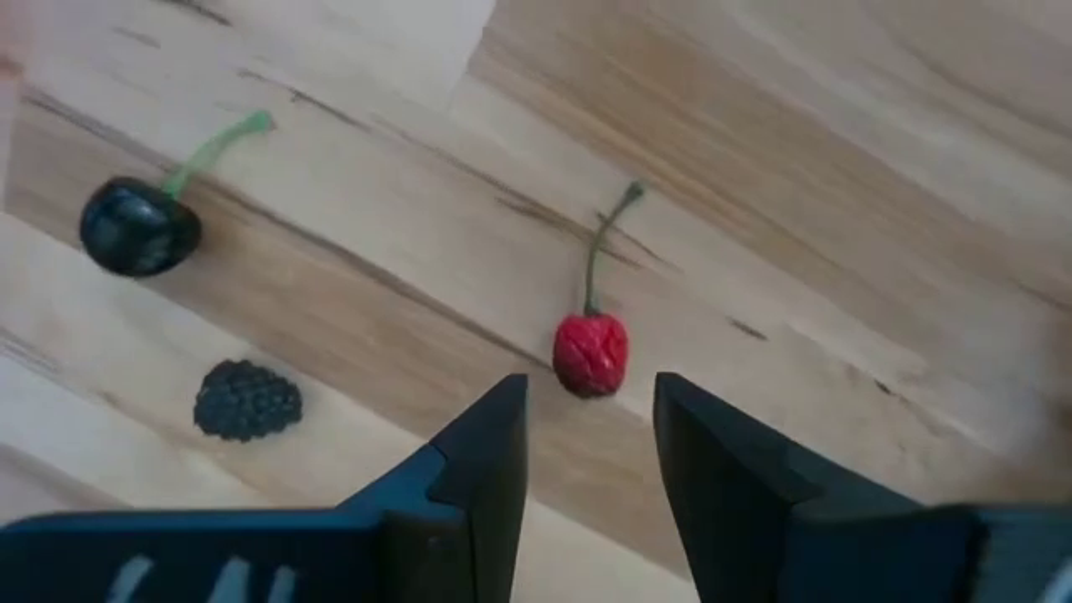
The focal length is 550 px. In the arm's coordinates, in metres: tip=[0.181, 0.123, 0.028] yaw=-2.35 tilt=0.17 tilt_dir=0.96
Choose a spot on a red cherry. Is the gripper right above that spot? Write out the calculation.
Red cherry: at (590, 354)
Going straight down, the gripper lands at: (607, 336)
Offset right in the image ~ -0.004 m
Offset up in the image ~ -0.004 m
Image right, in the arm's axes = (cos(yaw), sin(yaw)) = (cos(-2.35), sin(-2.35)) = (-0.703, -0.711)
Image up, in the arm's axes = (-sin(yaw), cos(yaw)) = (0.711, -0.703)
Move = offset right * image right + offset up * image up = -0.004 * (-0.703, -0.711) + (-0.004) * (0.711, -0.703) = (0.000, 0.006) m
Goal = tip + move = (0.181, 0.123) + (0.000, 0.006) = (0.181, 0.129) m
Length of the move = sqrt(0.000**2 + 0.006**2) = 0.006 m
Lined up (within 0.02 m)? 0.006 < 0.02, so yes
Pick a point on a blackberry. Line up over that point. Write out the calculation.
Blackberry: at (245, 399)
Going straight down, the gripper lands at: (607, 336)
Offset right in the image ~ -0.098 m
Offset up in the image ~ -0.023 m
Image right, in the arm's axes = (cos(yaw), sin(yaw)) = (cos(-2.35), sin(-2.35)) = (-0.703, -0.711)
Image up, in the arm's axes = (-sin(yaw), cos(yaw)) = (0.711, -0.703)
Move = offset right * image right + offset up * image up = -0.098 * (-0.703, -0.711) + (-0.023) * (0.711, -0.703) = (0.053, 0.086) m
Goal = tip + move = (0.181, 0.123) + (0.053, 0.086) = (0.234, 0.209) m
Length of the move = sqrt(0.053**2 + 0.086**2) = 0.101 m
Already lined up (within 0.02 m)? 0.101 >= 0.02, so no
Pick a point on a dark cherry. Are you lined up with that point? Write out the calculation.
Dark cherry: at (139, 226)
Going straight down, the gripper lands at: (607, 336)
Offset right in the image ~ -0.115 m
Offset up in the image ~ 0.025 m
Image right, in the arm's axes = (cos(yaw), sin(yaw)) = (cos(-2.35), sin(-2.35)) = (-0.703, -0.711)
Image up, in the arm's axes = (-sin(yaw), cos(yaw)) = (0.711, -0.703)
Move = offset right * image right + offset up * image up = -0.115 * (-0.703, -0.711) + 0.025 * (0.711, -0.703) = (0.099, 0.064) m
Goal = tip + move = (0.181, 0.123) + (0.099, 0.064) = (0.280, 0.187) m
Length of the move = sqrt(0.099**2 + 0.064**2) = 0.118 m
Lined up (within 0.02 m)? 0.118 >= 0.02, so no
